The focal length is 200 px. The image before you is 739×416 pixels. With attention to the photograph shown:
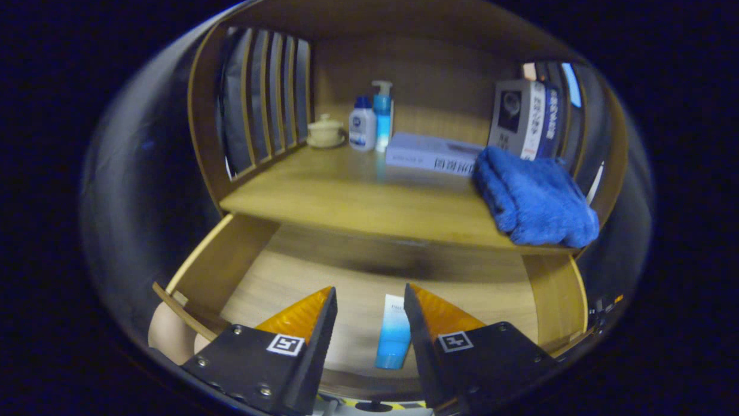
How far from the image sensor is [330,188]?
258mm

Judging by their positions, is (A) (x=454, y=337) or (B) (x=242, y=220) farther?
(B) (x=242, y=220)

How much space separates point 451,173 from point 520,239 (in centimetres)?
18.7

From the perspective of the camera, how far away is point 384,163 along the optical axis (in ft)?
1.109

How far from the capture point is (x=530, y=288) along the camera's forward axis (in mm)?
220

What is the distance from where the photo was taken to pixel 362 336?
19.7cm

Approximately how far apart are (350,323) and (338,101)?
52.1 cm

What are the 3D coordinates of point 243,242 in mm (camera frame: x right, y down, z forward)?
(-200, 60, 259)

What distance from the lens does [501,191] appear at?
0.184 metres

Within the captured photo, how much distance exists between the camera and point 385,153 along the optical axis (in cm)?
38.4

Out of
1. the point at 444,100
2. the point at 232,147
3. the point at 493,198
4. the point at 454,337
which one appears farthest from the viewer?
the point at 232,147

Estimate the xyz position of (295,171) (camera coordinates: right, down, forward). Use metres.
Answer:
(-0.125, -0.071, 0.308)

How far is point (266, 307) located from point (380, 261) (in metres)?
0.200

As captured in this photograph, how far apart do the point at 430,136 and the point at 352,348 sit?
1.636ft

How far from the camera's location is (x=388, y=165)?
32.8 cm

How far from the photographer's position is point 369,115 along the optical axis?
13.61 inches

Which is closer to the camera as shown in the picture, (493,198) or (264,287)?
(493,198)

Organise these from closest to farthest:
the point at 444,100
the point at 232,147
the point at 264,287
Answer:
the point at 264,287, the point at 444,100, the point at 232,147

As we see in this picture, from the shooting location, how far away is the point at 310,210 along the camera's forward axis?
21.4cm

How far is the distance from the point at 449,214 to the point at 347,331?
211 millimetres

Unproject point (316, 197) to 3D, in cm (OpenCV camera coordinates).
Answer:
(-6.6, -1.6, 24.0)

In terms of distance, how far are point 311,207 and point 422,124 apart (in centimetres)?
35.7

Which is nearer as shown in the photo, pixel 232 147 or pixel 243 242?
pixel 243 242
